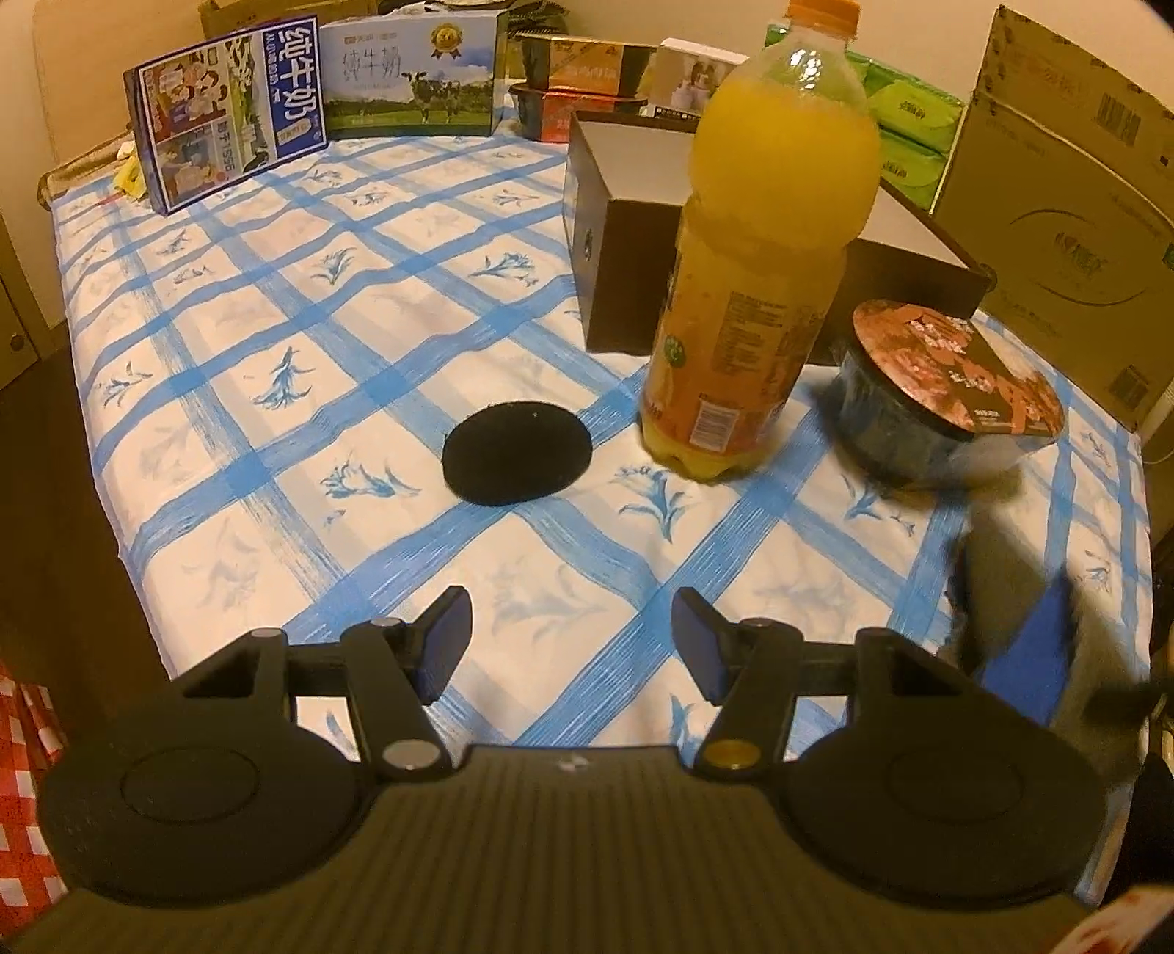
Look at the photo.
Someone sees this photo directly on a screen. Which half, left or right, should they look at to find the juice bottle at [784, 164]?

right

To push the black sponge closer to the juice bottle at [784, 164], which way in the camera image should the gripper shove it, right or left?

right

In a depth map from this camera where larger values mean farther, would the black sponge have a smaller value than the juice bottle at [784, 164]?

no

